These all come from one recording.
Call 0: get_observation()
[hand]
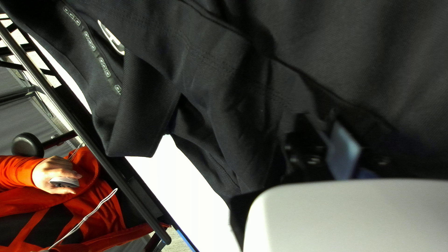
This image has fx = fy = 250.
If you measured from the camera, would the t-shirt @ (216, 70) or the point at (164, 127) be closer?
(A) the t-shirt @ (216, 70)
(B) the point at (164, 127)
A
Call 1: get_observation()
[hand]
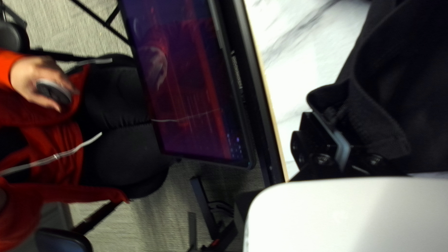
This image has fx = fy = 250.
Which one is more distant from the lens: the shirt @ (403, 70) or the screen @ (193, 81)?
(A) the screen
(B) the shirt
A
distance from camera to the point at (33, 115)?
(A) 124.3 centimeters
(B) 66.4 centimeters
B
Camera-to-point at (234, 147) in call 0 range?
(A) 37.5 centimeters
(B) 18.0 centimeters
B
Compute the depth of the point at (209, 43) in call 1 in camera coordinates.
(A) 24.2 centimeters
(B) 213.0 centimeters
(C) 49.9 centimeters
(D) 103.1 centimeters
A
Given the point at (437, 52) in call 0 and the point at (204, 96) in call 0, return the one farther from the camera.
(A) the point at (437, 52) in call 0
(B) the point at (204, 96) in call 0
B
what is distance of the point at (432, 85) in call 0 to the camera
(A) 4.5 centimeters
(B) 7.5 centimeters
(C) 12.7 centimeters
C
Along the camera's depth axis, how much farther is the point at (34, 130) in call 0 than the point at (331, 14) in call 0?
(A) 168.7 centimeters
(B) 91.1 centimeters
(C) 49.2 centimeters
A
